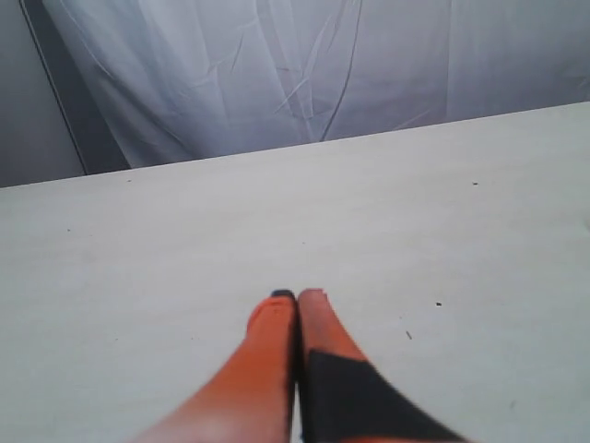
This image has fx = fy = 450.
Depth check: is point column 88, row 200 in front of point column 501, row 278 from the camera's point of view?
(a) No
(b) Yes
Answer: (a) No
Relative to the camera, is point column 333, row 251 farther off than point column 77, row 118?
(a) Yes
(b) No
Answer: (b) No
How far away does point column 395, row 100 sit from the point where this was shot?
(a) 142.7 cm
(b) 80.0 cm
Answer: (b) 80.0 cm
